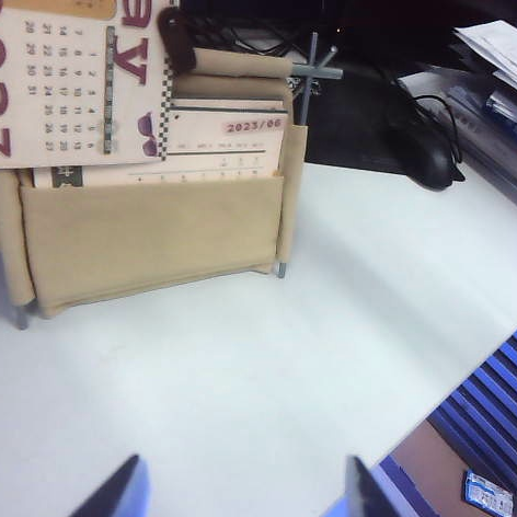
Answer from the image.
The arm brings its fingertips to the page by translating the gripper 10.9 cm to the left, 4.1 cm up and 19.3 cm forward.
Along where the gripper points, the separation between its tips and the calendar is 24.9 cm.
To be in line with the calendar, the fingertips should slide 6.3 cm to the left.
